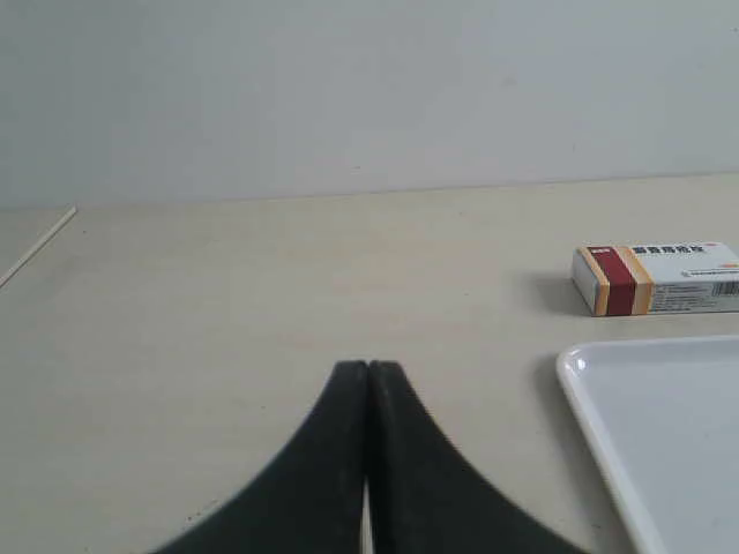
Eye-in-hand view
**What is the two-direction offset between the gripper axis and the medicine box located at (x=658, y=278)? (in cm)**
22.0 centimetres to the right, 10.1 centimetres down

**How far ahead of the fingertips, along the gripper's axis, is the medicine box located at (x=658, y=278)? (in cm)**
about 30.1 centimetres

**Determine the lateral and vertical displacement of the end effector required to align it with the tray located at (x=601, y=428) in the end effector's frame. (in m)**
0.141 metres to the right, 0.153 metres down

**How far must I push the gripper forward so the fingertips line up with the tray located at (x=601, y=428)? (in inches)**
about 7.5 inches

